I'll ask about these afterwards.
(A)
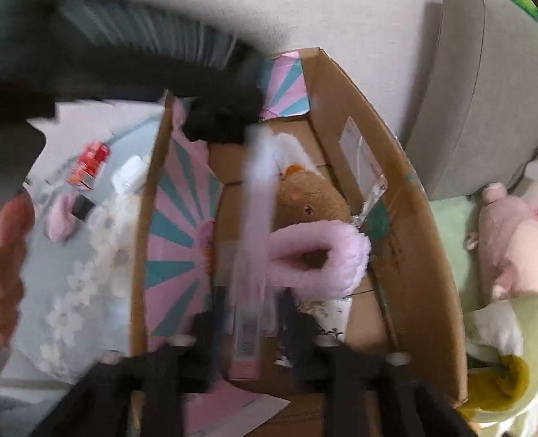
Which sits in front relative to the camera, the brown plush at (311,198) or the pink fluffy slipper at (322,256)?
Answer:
pink fluffy slipper
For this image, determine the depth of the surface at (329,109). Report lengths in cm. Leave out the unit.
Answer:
21.2
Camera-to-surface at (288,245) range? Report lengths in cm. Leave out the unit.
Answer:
15.7
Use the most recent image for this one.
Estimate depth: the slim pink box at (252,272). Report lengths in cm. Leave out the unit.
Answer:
11.4
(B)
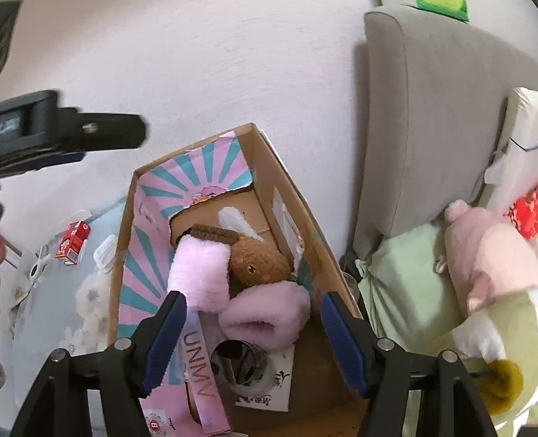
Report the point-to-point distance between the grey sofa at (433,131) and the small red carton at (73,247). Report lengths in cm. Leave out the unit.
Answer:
65.0
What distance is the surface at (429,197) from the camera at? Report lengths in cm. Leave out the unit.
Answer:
40.3
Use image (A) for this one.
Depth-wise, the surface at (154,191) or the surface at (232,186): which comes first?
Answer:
surface at (154,191)
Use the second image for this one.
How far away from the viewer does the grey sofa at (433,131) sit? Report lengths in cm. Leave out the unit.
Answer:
30.2
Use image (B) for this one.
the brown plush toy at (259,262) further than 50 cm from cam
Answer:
Nope.
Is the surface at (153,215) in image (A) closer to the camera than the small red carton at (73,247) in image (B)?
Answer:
Yep.
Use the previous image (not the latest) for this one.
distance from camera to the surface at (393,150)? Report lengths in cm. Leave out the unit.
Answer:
13.3
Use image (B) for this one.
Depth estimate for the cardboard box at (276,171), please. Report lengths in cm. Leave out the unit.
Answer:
21.6
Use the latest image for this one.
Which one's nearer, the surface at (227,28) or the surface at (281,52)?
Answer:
surface at (227,28)
